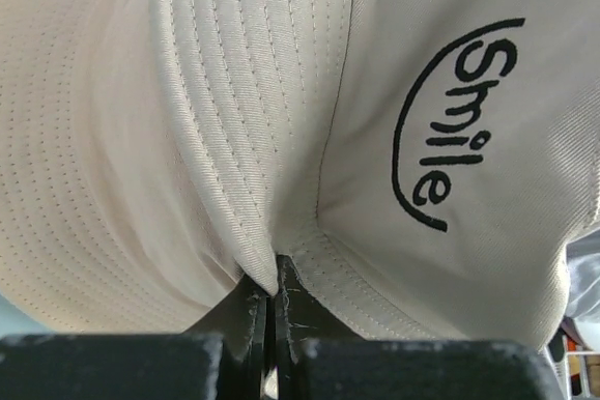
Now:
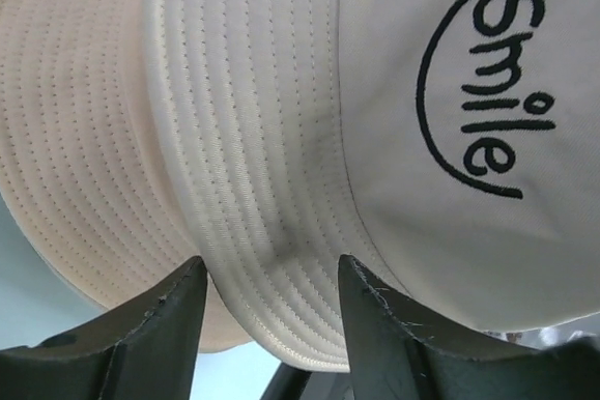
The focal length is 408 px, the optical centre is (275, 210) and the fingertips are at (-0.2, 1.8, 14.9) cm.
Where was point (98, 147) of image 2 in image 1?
[65, 222]
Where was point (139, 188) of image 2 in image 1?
[111, 253]
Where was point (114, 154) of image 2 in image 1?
[81, 227]
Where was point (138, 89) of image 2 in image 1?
[94, 163]
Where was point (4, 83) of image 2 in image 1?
out of view
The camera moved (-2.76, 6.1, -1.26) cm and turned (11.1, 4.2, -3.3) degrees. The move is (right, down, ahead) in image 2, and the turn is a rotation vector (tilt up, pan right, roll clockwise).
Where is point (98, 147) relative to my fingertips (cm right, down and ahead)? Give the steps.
Match in image 1: (65, 222)
Lens distortion: small
With the camera's turn undone = (65, 222) rotated by (-11.1, -4.2, 3.3) degrees = (17, 291)
Shift in y = 291 - 147 = 144 px
Pixels from centre = 291 - 210 = 81 px
Depth = (focal length · move down - pixels from centre · move ahead) / shift = (408 · 6.1 - 81 · (-1.26)) / 144 = (2488.8 - (-102.06)) / 144 = 2590.86 / 144 = 18.0 cm
Right of the camera = (x - centre x) · depth / focal length = (98 - 275) · 18.0 / 408 = -7.8 cm
Down from the camera = (y - centre y) · depth / focal length = (147 - 210) · 18.0 / 408 = -2.8 cm
Offset = (right, down, depth) - fingertips = (-7.8, -2.8, 18.0) - (-0.2, 1.8, 14.9) = (-7.6, -4.6, 3.1) cm
If I closed now, would that point be between the fingertips? no
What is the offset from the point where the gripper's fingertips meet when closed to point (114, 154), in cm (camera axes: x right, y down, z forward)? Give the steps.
Match in image 1: (81, 227)
Lens distortion: small
With the camera's turn undone = (81, 227) rotated by (-11.1, -4.2, 3.3) degrees = (34, 297)
Shift in y = 297 - 154 = 143 px
Pixels from centre = 297 - 210 = 87 px
Depth = (focal length · move down - pixels from centre · move ahead) / shift = (408 · 6.1 - 87 · (-1.26)) / 143 = (2488.8 - (-109.62)) / 143 = 2598.42 / 143 = 18.2 cm
Right of the camera = (x - centre x) · depth / focal length = (114 - 275) · 18.2 / 408 = -7.2 cm
Down from the camera = (y - centre y) · depth / focal length = (154 - 210) · 18.2 / 408 = -2.5 cm
Offset = (right, down, depth) - fingertips = (-7.2, -2.5, 18.2) - (-0.2, 1.8, 14.9) = (-7.0, -4.3, 3.3) cm
If I closed now, would that point be between the fingertips? no
